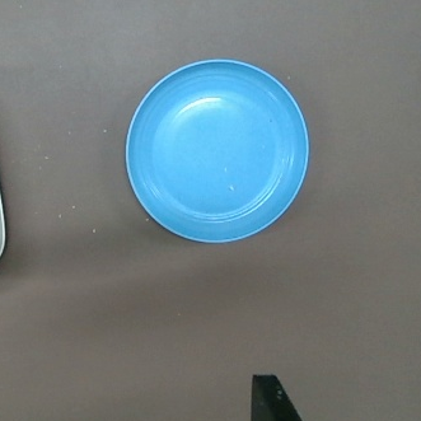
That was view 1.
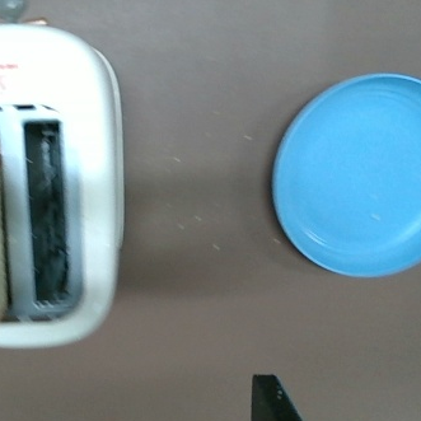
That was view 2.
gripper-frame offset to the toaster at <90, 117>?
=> The TCP reaches the toaster at <90, 117> after a tool-frame translation of 2.1 centimeters to the left, 10.1 centimeters up and 16.5 centimeters forward.
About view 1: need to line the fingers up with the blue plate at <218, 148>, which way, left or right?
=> Compared with the jaws, the blue plate at <218, 148> is off to the right.
